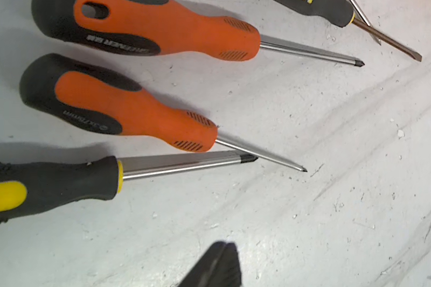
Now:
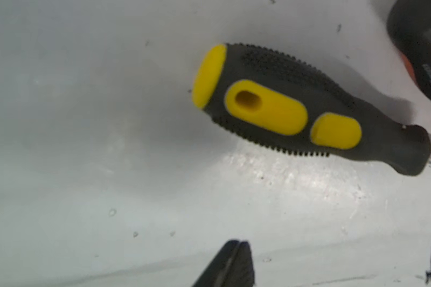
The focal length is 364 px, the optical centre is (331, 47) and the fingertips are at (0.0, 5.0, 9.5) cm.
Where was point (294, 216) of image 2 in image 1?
out of view
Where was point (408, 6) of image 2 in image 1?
[28, 77]
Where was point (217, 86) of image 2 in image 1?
out of view
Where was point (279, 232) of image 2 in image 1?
out of view
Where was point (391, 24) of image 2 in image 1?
[23, 96]
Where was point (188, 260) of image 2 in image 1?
out of view
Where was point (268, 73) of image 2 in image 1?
out of view
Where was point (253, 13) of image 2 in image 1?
out of view
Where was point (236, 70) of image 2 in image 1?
out of view
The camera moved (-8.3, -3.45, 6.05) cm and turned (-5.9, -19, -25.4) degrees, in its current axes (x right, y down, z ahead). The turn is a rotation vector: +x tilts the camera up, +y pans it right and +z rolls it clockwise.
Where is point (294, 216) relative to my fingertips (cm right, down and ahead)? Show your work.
Match in image 1: out of view, so can't triangulate
Estimated depth ≈ 13.8 cm
Right of the camera ≈ -1.4 cm
Down from the camera ≈ 6.0 cm
From the fingertips = (right, down, depth) − fingertips = (-1.4, 6.0, 13.8) − (0.0, 5.0, 9.5) = (-1.4, 1.0, 4.3) cm
Would the fingertips close on that exact spot? no
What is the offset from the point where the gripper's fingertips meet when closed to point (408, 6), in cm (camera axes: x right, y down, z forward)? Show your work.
Match in image 1: (28, 77)
Lens distortion: small
With the camera's turn undone = (28, 77) rotated by (5.9, 19, 25.4) degrees = (208, -49)
Shift in x = 208 − 408 = -200 px
Pixels from centre = 208 − 331 = -123 px
Depth = (focal length × move right − pixels from centre × move ahead) ÷ shift = (364 × (-8.3) − (-123) × 6.05) ÷ (-200) = (-3021.2 − (-744.15)) ÷ (-200) = -2277.05 ÷ (-200) = 11.4 cm
Right of the camera = (x − centre x) × depth ÷ focal length = (408 − 331) × 11.4 ÷ 364 = 2.4 cm
Down from the camera = (y − centre y) × depth ÷ focal length = (6 − 47) × 11.4 ÷ 364 = -1.3 cm
From the fingertips = (right, down, depth) − fingertips = (2.4, -1.3, 11.4) − (0.0, 5.0, 9.5) = (2.4, -6.3, 1.9) cm
Would the fingertips close on that exact spot? no
